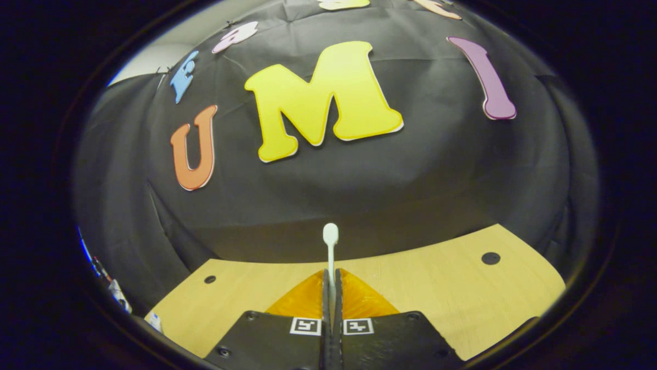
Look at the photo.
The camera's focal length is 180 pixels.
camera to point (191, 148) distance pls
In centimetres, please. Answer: about 49.8 cm
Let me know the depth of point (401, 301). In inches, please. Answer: about 9.7 in
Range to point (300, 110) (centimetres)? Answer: about 44.2 cm
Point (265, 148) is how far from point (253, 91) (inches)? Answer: about 9.1 in
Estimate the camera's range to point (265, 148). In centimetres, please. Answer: about 47.9 cm
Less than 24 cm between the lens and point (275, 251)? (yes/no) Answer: no
